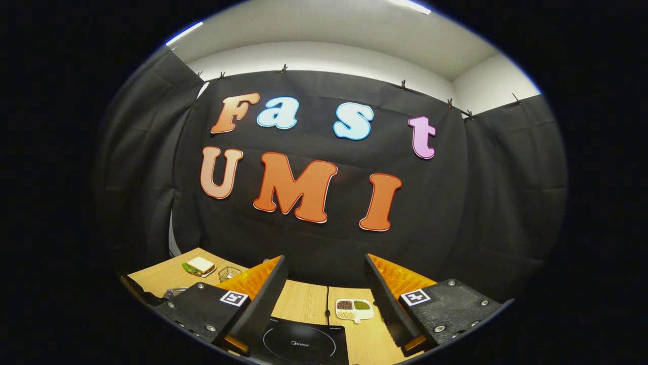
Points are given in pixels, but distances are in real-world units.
the point at [220, 83] / the point at [369, 304] distance ... 68.4in
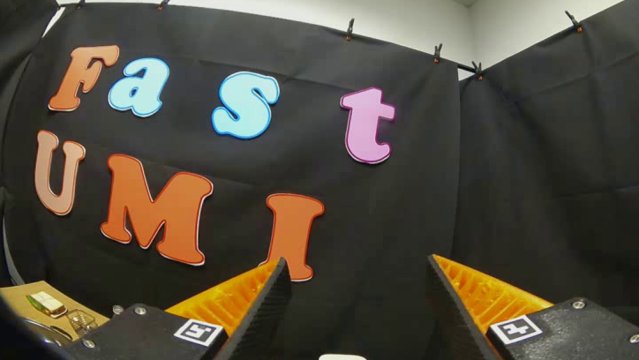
the point at [333, 217] / the point at [266, 155] distance ... 10.7in
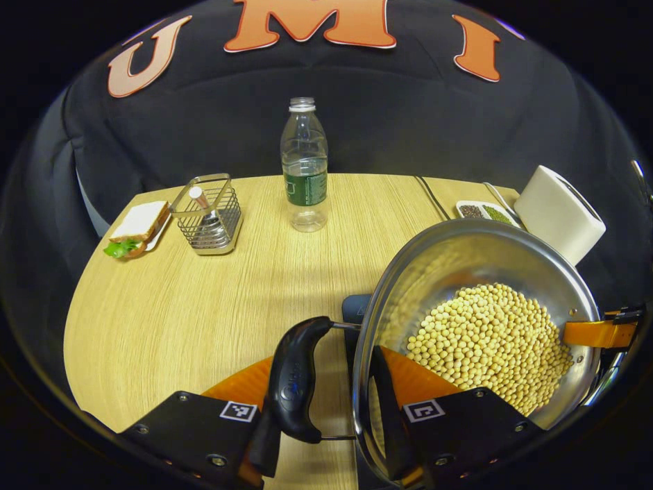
the point at [441, 339] / the light wood-grain table near [175, 321] distance ... 11.3in
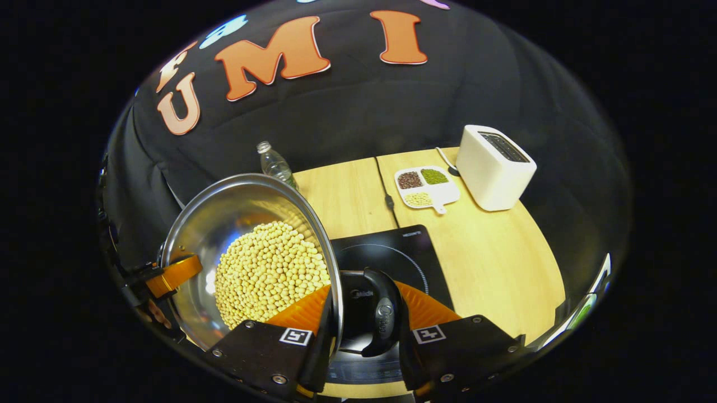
the pot near [235, 218] / the black induction cooktop near [392, 252] distance ... 10.1in
